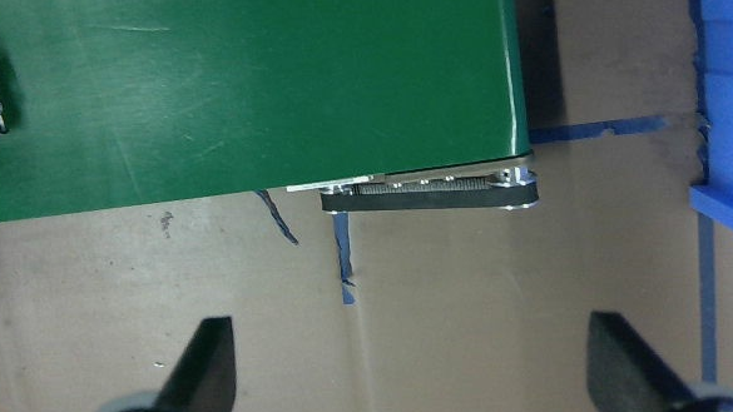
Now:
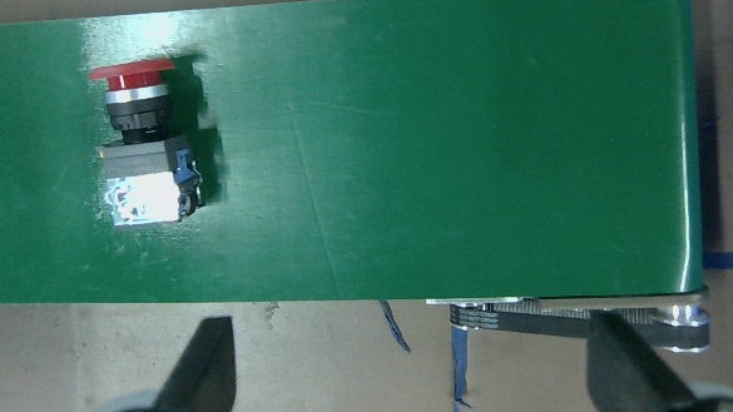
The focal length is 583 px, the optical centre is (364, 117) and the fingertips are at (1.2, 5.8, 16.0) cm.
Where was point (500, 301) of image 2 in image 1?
[355, 181]
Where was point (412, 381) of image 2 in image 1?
[303, 269]
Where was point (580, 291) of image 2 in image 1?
[423, 164]
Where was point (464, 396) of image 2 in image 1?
[350, 277]
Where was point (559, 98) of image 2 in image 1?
out of view
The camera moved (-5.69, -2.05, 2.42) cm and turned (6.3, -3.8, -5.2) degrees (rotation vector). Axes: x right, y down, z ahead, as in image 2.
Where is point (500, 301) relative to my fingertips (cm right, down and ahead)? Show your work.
Match in image 1: (355, 181)
Lens distortion: small
With the camera's turn undone = (355, 181) rotated by (-6.3, 3.8, 5.2) degrees = (385, 248)
Disparity in x = 385 − 500 = -115 px
Pixels from centre = 385 − 364 = 21 px
Depth = (focal length × move right − pixels from centre × move ahead) ÷ disparity = (583 × (-5.69) − 21 × 2.42) ÷ (-115) = (-3317.27 − 50.82) ÷ (-115) = -3368.09 ÷ (-115) = 29.3 cm
Right of the camera = (x − centre x) × depth ÷ focal length = (500 − 364) × 29.3 ÷ 583 = 6.8 cm
Down from the camera = (y − centre y) × depth ÷ focal length = (301 − 117) × 29.3 ÷ 583 = 9.2 cm
Offset = (right, down, depth) − fingertips = (6.8, 9.2, 29.3) − (1.2, 5.8, 16.0) = (5.6, 3.4, 13.3) cm
Would the fingertips close on that exact spot? no
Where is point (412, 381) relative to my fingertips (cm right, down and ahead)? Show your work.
Match in image 1: (303, 269)
Lens distortion: small
With the camera's turn undone = (303, 269) rotated by (-6.3, 3.8, 5.2) degrees = (324, 334)
Disparity in x = 324 − 412 = -88 px
Pixels from centre = 324 − 364 = -40 px
Depth = (focal length × move right − pixels from centre × move ahead) ÷ disparity = (583 × (-5.69) − (-40) × 2.42) ÷ (-88) = (-3317.27 − (-96.8)) ÷ (-88) = -3220.47 ÷ (-88) = 36.6 cm
Right of the camera = (x − centre x) × depth ÷ focal length = (412 − 364) × 36.6 ÷ 583 = 3.0 cm
Down from the camera = (y − centre y) × depth ÷ focal length = (381 − 117) × 36.6 ÷ 583 = 16.6 cm
Offset = (right, down, depth) − fingertips = (3.0, 16.6, 36.6) − (1.2, 5.8, 16.0) = (1.8, 10.8, 20.6) cm
Would the fingertips close on that exact spot? no
